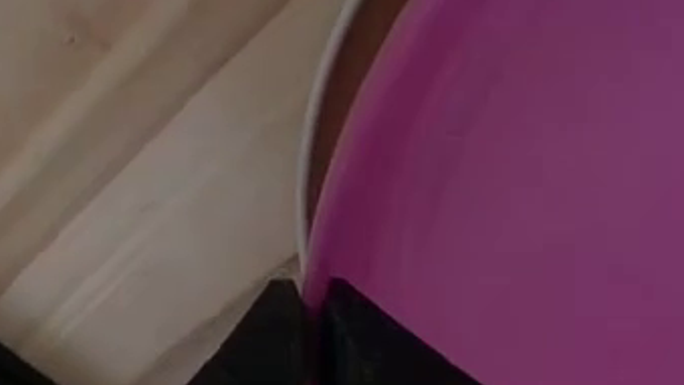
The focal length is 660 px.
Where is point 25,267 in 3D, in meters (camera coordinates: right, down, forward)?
(-0.091, 0.022, 0.178)

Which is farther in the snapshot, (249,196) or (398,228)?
(249,196)

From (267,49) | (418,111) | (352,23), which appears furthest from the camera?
(267,49)

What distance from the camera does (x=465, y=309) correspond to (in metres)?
0.141

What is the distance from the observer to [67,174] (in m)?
0.170

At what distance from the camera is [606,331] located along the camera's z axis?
15.7 cm

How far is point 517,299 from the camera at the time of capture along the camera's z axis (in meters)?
0.145

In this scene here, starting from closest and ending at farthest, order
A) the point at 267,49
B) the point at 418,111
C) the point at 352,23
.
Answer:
the point at 418,111, the point at 352,23, the point at 267,49

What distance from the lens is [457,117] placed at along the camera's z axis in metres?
0.125

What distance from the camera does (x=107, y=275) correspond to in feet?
0.597

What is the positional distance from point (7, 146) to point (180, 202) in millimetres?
49

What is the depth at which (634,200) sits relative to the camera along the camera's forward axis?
14.9cm

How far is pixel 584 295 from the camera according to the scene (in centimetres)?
15.2

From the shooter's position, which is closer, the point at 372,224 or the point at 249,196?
the point at 372,224

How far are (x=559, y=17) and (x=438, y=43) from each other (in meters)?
0.027

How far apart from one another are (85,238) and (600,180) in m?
0.131

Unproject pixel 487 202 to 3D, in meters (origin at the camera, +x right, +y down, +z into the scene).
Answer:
(0.028, 0.002, 0.135)

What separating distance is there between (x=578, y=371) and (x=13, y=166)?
0.151m

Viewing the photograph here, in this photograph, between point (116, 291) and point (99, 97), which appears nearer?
point (99, 97)

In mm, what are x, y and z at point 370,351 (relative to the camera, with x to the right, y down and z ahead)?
(3, 19, 79)

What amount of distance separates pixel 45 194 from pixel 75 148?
0.054 feet

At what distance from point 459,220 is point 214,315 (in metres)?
0.089

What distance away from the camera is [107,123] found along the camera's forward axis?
16.6cm
